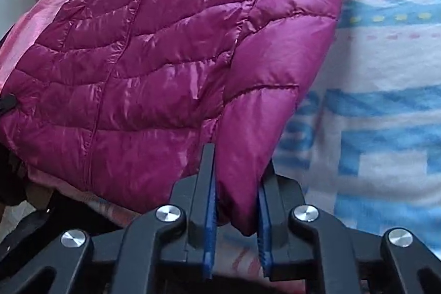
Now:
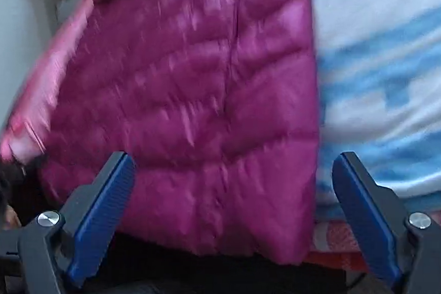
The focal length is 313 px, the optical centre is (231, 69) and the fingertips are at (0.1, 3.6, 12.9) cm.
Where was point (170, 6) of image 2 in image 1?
out of view
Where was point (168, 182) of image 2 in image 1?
[165, 142]
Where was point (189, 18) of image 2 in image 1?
out of view
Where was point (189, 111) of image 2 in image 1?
[199, 70]
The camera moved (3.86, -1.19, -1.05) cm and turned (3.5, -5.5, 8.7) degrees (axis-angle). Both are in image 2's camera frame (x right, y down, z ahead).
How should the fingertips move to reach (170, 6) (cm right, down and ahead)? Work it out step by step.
Same point in image 1: out of view, so can't triangulate
Depth ≈ 31.9 cm
Right of the camera ≈ -6.4 cm
Down from the camera ≈ -6.6 cm
Offset = (right, down, depth) − fingertips = (-6.4, -6.6, 31.9) − (0.1, 3.6, 12.9) = (-6.5, -10.2, 19.0) cm
Between the fingers? no
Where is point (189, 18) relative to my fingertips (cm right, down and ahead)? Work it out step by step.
Same point in image 1: out of view, so can't triangulate
Depth ≈ 28.8 cm
Right of the camera = (x − centre x) × depth ÷ focal length = (189 − 231) × 28.8 ÷ 313 = -3.9 cm
Down from the camera = (y − centre y) × depth ÷ focal length = (18 − 69) × 28.8 ÷ 313 = -4.7 cm
Offset = (right, down, depth) − fingertips = (-3.9, -4.7, 28.8) − (0.1, 3.6, 12.9) = (-4.0, -8.3, 15.9) cm
Between the fingers? no
